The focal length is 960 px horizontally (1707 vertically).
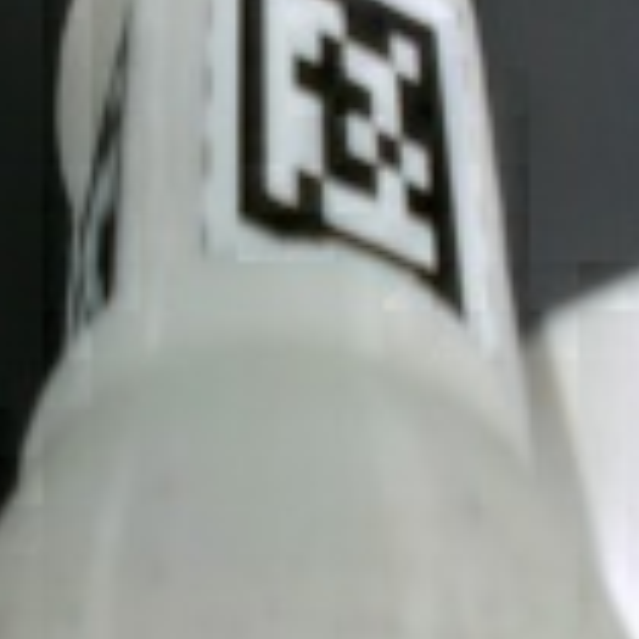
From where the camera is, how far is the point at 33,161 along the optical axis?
17.1 cm

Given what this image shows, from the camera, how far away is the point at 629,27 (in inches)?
7.94

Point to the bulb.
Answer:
(240,483)

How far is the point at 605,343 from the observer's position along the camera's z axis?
0.497ft

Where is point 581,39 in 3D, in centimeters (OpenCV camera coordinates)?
(5.1, -3.1, 19.9)

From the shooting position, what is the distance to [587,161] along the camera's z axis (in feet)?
0.636

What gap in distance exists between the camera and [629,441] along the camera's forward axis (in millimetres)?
149

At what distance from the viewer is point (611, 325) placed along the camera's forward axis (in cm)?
15.2

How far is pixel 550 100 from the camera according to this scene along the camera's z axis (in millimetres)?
195

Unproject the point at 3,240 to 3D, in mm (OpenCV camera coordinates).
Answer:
(-57, -8, 167)

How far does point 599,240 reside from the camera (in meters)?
0.191
